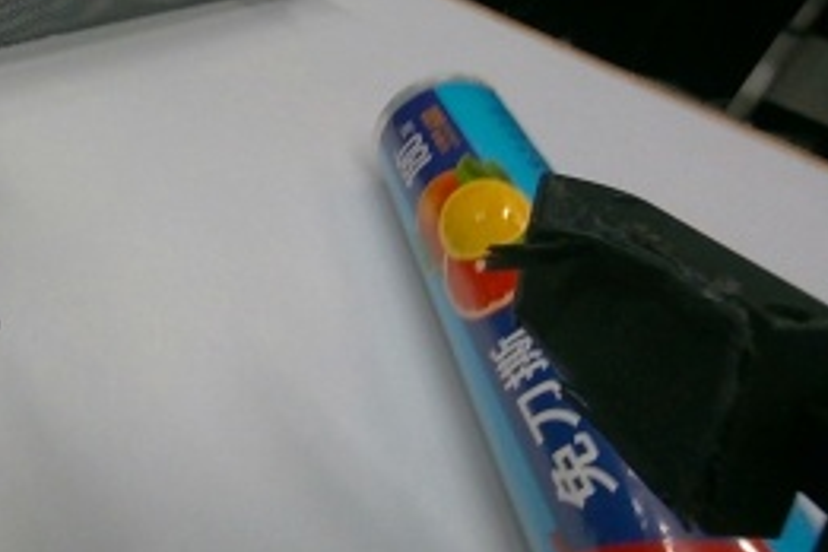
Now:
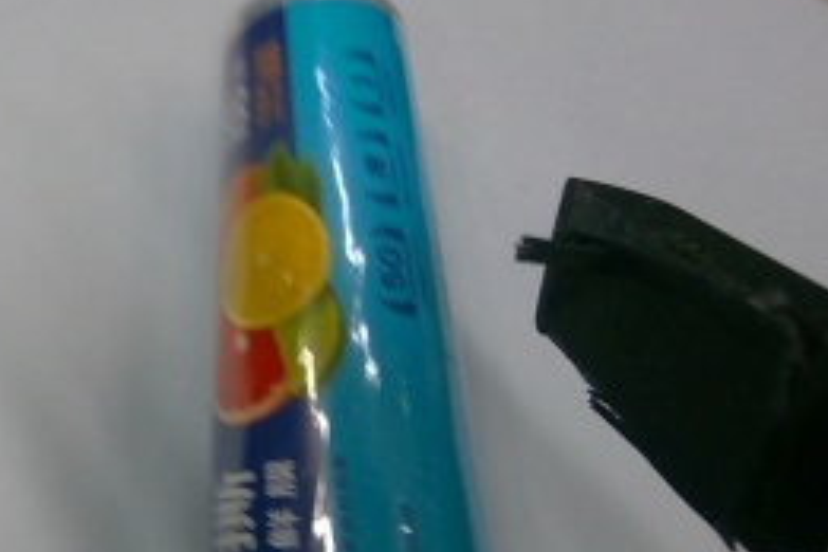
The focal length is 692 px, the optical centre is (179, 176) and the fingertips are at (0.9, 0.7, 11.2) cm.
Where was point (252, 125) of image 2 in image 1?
[433, 152]
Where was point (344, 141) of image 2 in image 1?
[509, 151]
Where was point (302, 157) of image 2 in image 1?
[485, 159]
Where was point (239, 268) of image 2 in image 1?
[458, 228]
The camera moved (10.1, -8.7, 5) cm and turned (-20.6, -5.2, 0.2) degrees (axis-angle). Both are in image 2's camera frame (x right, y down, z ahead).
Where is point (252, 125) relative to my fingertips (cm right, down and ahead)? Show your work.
In image 1: (433, 152)
Lens distortion: small
With the camera's turn undone = (433, 152) rotated by (20.6, 5.2, -0.2) degrees = (532, -120)
Shift in x = 532 - 252 = 280 px
Pixels from centre = 532 - 179 = 353 px
Depth = (focal length * move right - pixels from centre * move ahead) / shift = (692 * 10.1 - 353 * 5) / 280 = (6989.2 - 1765) / 280 = 5224.2 / 280 = 18.7 cm
Right of the camera = (x - centre x) * depth / focal length = (252 - 179) * 18.7 / 692 = 2.0 cm
Down from the camera = (y - centre y) * depth / focal length = (125 - 176) * 18.7 / 692 = -1.4 cm
From the fingertips = (right, down, depth) - fingertips = (2.0, -1.4, 18.7) - (0.9, 0.7, 11.2) = (1.1, -2.1, 7.5) cm
Would the fingertips close on that exact spot? no
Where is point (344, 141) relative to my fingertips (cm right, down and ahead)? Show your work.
In image 1: (509, 151)
Lens distortion: small
With the camera's turn undone = (509, 151) rotated by (20.6, 5.2, -0.2) degrees = (623, -123)
Shift in x = 623 - 344 = 279 px
Pixels from centre = 623 - 179 = 444 px
Depth = (focal length * move right - pixels from centre * move ahead) / shift = (692 * 10.1 - 444 * 5) / 279 = (6989.2 - 2220) / 279 = 4769.2 / 279 = 17.1 cm
Right of the camera = (x - centre x) * depth / focal length = (344 - 179) * 17.1 / 692 = 4.1 cm
Down from the camera = (y - centre y) * depth / focal length = (141 - 176) * 17.1 / 692 = -0.9 cm
From the fingertips = (right, down, depth) - fingertips = (4.1, -0.9, 17.1) - (0.9, 0.7, 11.2) = (3.2, -1.6, 5.9) cm
Would the fingertips close on that exact spot? no
